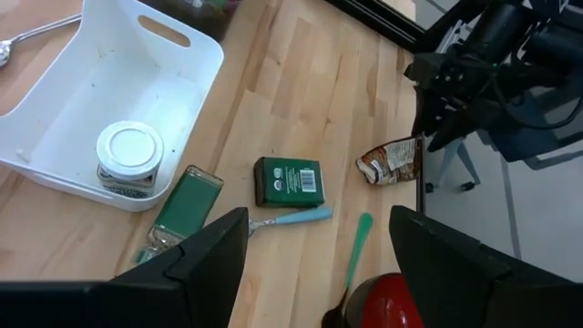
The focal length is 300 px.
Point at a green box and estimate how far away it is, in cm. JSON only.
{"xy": [288, 177], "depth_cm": 36.3}
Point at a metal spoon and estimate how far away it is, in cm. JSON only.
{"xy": [69, 19], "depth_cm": 34.0}
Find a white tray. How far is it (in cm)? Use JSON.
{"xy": [122, 76], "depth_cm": 34.4}
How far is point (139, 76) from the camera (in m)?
0.353
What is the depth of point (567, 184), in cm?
246.7
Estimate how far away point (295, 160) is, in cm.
37.6
